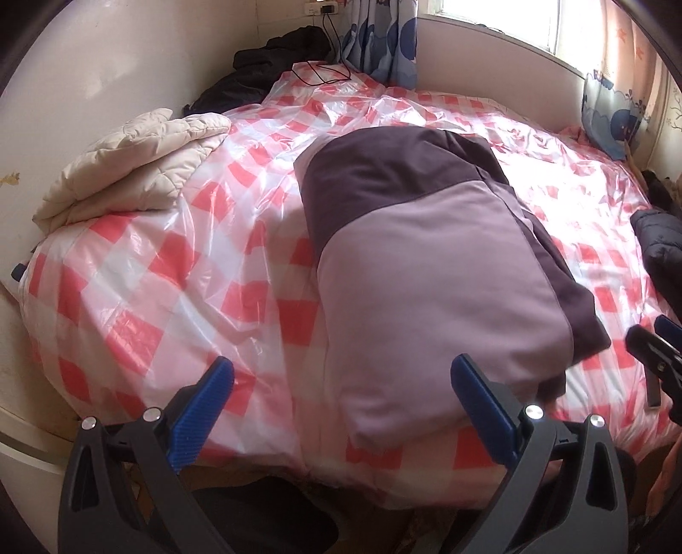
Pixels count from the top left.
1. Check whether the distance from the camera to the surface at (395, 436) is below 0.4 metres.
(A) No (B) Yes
B
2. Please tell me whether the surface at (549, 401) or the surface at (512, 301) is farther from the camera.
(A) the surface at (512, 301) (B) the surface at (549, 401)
B
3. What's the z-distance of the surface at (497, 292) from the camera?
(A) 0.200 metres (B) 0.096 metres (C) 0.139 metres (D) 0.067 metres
A
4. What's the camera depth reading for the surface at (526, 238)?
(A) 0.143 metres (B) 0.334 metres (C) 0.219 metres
C
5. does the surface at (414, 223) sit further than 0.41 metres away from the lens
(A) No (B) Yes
A
